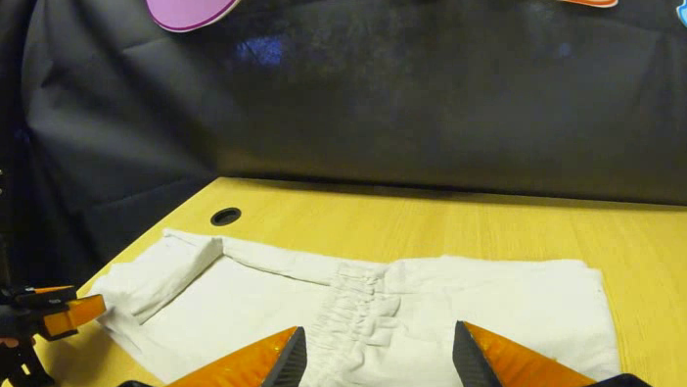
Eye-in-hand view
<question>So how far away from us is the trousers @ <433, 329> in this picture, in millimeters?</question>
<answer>~240 millimeters</answer>
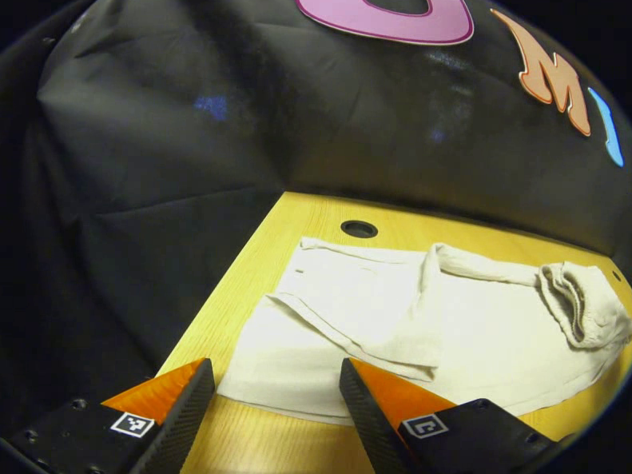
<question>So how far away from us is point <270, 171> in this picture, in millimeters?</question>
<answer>~428 millimeters</answer>
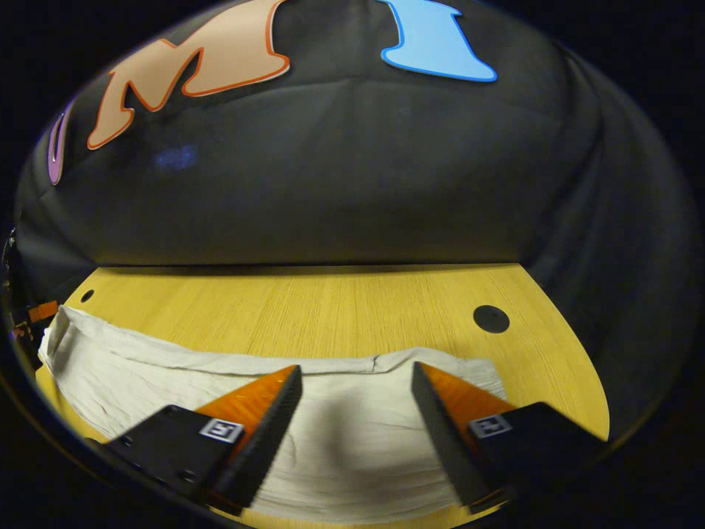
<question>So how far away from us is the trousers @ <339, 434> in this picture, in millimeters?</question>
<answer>~151 millimeters</answer>
